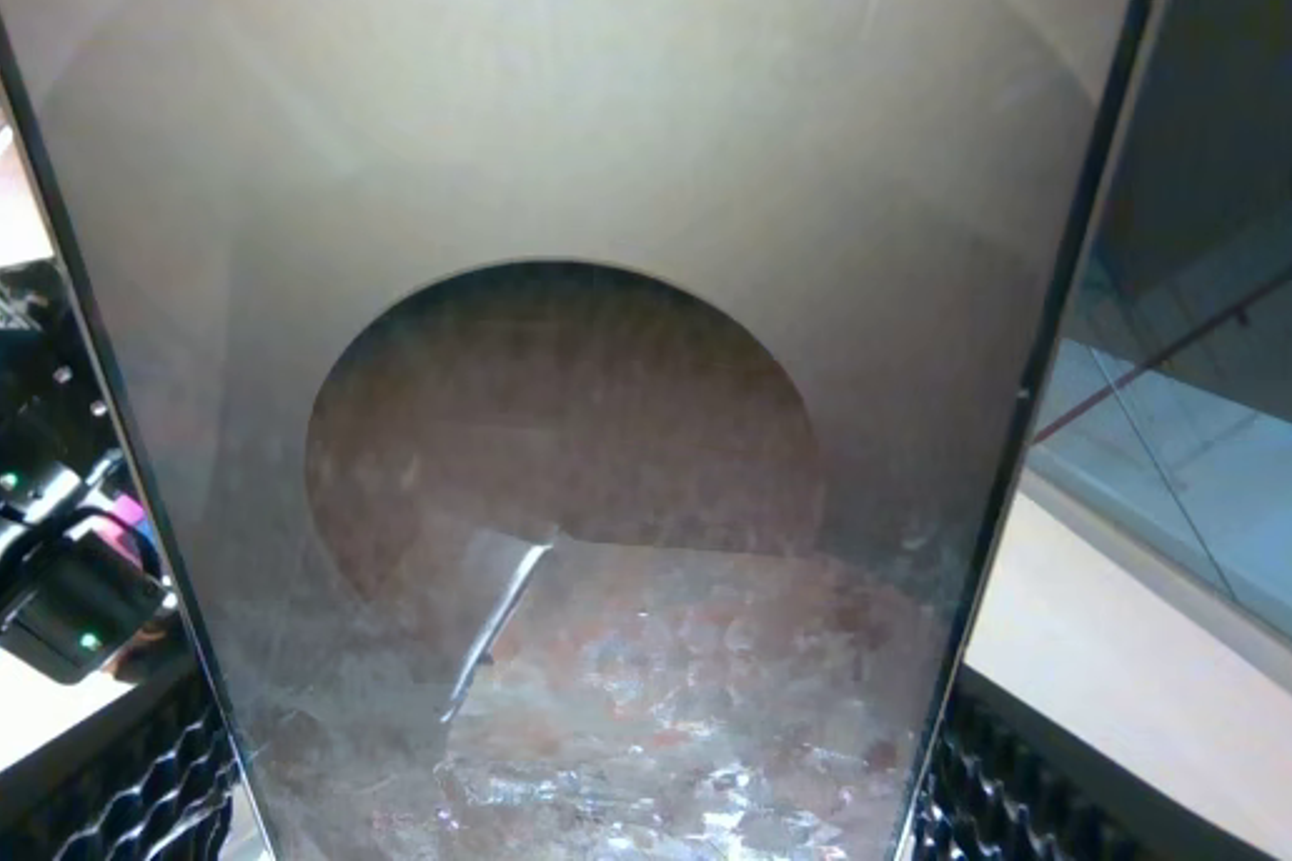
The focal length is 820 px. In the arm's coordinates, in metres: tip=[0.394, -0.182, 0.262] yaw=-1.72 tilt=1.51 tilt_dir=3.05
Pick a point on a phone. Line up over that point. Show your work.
Phone: pixel (574, 336)
Going straight down, the gripper lands at: (501, 630)
Offset right in the image ≈ 0.028 m
Offset up in the image ≈ 0.001 m
Image right, in the arm's axes = (cos(yaw), sin(yaw)) = (cos(-1.72), sin(-1.72)) = (-0.149, -0.989)
Image up, in the arm's axes = (-sin(yaw), cos(yaw)) = (0.989, -0.149)
Move = offset right × image right + offset up × image up = 0.028 × (-0.149, -0.989) + 0.001 × (0.989, -0.149) = (-0.003, -0.028) m
Goal = tip + move = (0.394, -0.182) + (-0.003, -0.028) = (0.391, -0.210) m
Length of the move = √((-0.003)² + (-0.028)²) = 0.028 m
Lined up to begin with (within 0.02 m)? 0.028 ≥ 0.02, so no
